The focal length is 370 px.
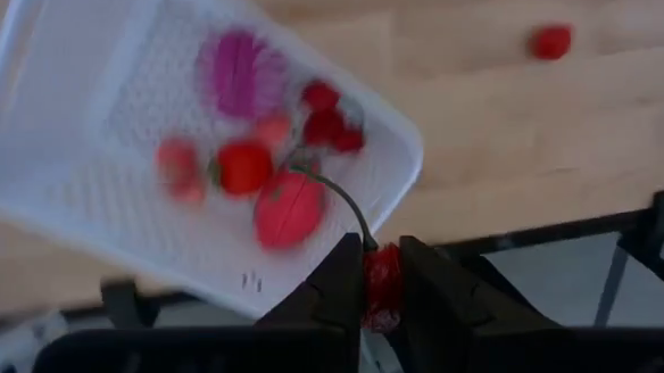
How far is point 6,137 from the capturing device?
0.223 metres

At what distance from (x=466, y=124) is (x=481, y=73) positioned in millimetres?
39

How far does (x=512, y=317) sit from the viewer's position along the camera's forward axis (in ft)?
0.193

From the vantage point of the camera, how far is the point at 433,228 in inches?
12.87

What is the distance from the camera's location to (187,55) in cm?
24.4

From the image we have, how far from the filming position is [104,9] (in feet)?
0.752

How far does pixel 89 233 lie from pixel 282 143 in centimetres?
13.4

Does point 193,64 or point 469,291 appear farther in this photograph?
point 193,64

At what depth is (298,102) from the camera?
10.47 inches

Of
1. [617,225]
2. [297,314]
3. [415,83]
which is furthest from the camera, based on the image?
[617,225]

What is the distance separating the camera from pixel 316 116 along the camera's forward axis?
27.1 centimetres

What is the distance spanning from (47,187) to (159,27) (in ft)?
0.395

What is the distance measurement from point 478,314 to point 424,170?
248 millimetres

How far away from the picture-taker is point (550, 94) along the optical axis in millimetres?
283

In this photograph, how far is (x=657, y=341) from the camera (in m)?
0.033

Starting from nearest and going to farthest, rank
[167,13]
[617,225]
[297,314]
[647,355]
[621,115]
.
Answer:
[647,355], [297,314], [167,13], [621,115], [617,225]

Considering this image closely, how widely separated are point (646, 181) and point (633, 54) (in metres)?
0.126

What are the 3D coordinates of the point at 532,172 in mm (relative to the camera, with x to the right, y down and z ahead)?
(174, -12, 312)

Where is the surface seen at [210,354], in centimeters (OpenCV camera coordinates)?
(-1.2, 1.6, 3.6)

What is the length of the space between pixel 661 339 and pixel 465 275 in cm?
4.4

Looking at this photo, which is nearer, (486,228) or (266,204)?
(266,204)

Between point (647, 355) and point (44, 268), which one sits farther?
point (44, 268)

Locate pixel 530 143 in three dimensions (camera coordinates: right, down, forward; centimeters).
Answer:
(16.6, -3.6, 30.0)
